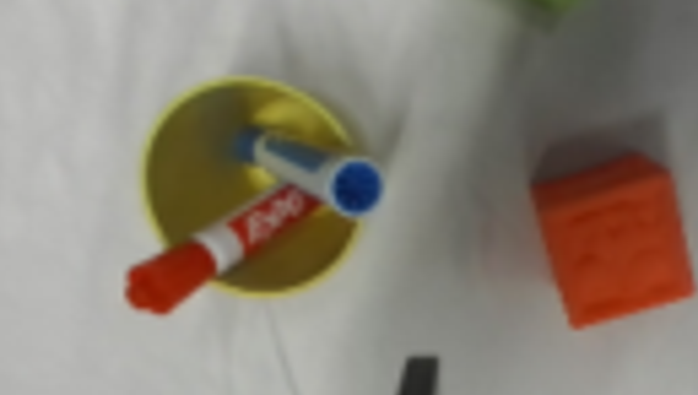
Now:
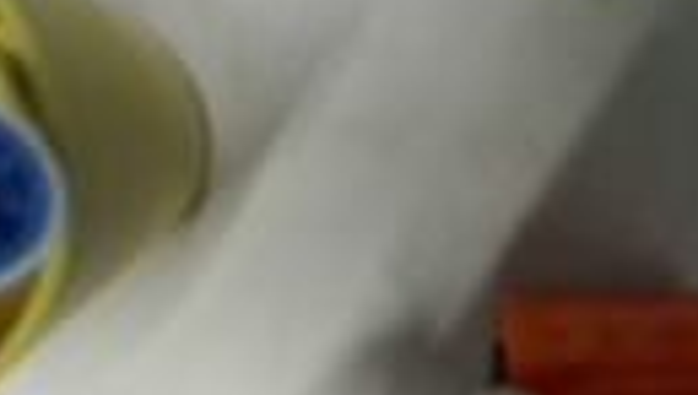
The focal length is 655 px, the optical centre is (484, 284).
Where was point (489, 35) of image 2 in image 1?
[494, 58]
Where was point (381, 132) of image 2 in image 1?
[450, 121]
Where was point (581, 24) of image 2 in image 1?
[540, 40]
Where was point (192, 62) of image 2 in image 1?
[350, 108]
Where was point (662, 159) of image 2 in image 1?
[600, 100]
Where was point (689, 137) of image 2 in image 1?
[612, 85]
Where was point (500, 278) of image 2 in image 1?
[527, 183]
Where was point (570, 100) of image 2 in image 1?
[543, 81]
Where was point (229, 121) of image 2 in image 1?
[374, 133]
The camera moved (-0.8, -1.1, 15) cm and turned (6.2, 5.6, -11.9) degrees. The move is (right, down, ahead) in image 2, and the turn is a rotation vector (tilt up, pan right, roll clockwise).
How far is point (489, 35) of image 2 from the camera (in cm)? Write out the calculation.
In image 1: (494, 58)
Lens distortion: small
Without the rotation = (494, 58) rotated by (-6.2, -5.6, 11.9) degrees = (469, 134)
Parallax in y = 134 − 35 = 99 px
Pixels from centre = 134 − 284 = -150 px
Depth = (focal length × move down − pixels from centre × move ahead) ÷ parallax = (655 × (-1.1) − (-150) × 15) ÷ 99 = (-720.5 − (-2250)) ÷ 99 = 1529.5 ÷ 99 = 15.4 cm
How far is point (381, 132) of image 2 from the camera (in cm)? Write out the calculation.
In image 1: (450, 121)
Lens distortion: small
Without the rotation = (450, 121) rotated by (-6.2, -5.6, 11.9) degrees = (414, 183)
Parallax in y = 183 − 132 = 51 px
Pixels from centre = 183 − 284 = -101 px
Depth = (focal length × move down − pixels from centre × move ahead) ÷ parallax = (655 × (-1.1) − (-101) × 15) ÷ 51 = (-720.5 − (-1515)) ÷ 51 = 794.5 ÷ 51 = 15.6 cm
